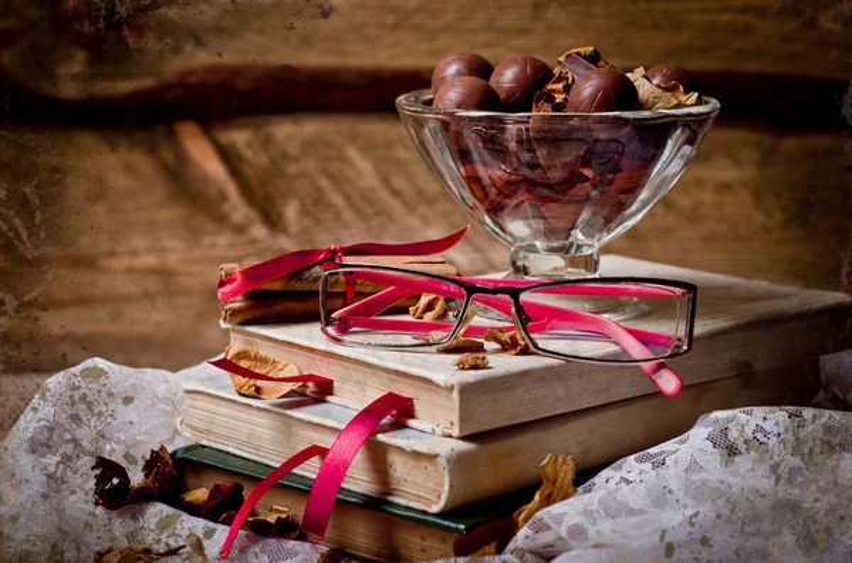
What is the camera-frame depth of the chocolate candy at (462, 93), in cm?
81.5
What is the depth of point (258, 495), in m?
0.763
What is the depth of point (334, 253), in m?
0.823
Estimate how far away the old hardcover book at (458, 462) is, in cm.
78.8
